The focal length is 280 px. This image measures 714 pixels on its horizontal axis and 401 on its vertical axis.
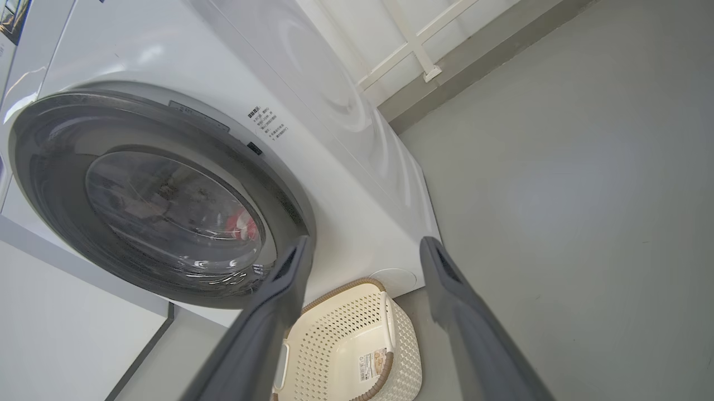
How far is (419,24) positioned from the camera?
3.572 ft

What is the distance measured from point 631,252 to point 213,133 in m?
0.637

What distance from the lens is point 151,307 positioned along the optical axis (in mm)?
1746

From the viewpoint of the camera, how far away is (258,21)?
1.287 ft

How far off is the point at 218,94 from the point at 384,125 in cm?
51.4

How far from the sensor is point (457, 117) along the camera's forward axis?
3.272ft

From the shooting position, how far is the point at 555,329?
0.428m

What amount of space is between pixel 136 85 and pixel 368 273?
475 mm

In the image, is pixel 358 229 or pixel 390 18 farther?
pixel 390 18

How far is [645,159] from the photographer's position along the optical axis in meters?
0.484

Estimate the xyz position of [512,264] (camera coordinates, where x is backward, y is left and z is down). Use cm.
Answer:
(-54.2, -31.4, 8.3)

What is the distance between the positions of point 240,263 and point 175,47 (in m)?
0.401

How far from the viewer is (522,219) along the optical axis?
1.921ft

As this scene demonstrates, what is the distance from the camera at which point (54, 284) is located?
1.442m

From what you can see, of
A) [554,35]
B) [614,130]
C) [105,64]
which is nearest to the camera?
[105,64]

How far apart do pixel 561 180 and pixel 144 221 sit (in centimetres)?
88.3

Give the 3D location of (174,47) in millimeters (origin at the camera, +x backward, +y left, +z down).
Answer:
(-301, 203, -198)

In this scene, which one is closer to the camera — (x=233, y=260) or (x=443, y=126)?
(x=233, y=260)

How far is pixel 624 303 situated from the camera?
0.389m

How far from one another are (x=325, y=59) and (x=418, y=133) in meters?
0.618

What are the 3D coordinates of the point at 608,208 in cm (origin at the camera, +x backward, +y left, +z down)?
(-47.9, -45.9, -2.6)

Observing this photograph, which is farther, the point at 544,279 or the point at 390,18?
the point at 390,18

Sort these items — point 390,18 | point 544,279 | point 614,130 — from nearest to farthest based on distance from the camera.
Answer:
point 544,279 < point 614,130 < point 390,18
